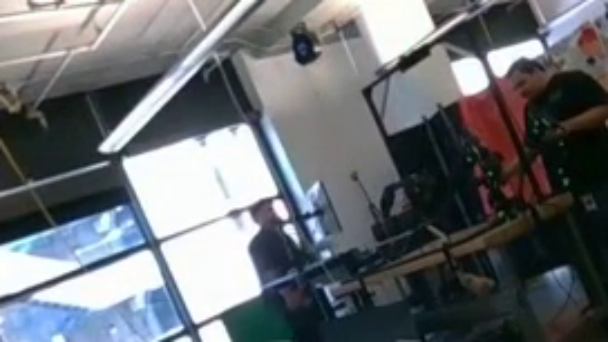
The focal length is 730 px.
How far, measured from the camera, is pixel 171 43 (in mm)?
5025

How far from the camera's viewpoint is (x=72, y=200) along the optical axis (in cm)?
494.5

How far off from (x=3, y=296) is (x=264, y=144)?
2137 mm

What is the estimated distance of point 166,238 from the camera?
16.698ft

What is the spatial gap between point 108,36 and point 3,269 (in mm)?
1624

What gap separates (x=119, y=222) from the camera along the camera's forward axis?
5040 millimetres

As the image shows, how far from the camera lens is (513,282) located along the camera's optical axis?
3.208 metres

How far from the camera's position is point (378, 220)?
15.346ft

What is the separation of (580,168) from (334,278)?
1.466 meters

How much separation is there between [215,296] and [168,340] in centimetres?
46.0

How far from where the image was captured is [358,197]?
515.8 centimetres

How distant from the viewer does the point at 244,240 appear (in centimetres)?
532.7

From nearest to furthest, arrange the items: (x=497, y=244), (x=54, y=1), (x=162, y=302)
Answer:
(x=497, y=244)
(x=54, y=1)
(x=162, y=302)

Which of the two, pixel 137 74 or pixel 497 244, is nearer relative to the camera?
pixel 497 244

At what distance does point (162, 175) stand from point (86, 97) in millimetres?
766

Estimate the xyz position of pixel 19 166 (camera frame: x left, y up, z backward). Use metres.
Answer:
(1.912, 0.023, -4.865)

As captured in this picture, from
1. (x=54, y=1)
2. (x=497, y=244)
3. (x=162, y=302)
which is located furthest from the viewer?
(x=162, y=302)

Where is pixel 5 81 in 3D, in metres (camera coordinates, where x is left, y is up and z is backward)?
(1.856, 0.545, -4.567)

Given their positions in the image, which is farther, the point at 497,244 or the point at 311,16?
the point at 311,16

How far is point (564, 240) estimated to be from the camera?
3.467 metres

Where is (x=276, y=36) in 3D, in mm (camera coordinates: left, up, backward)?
(208, 956, -5444)

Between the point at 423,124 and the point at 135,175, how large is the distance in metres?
2.154

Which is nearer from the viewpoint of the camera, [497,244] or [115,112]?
[497,244]
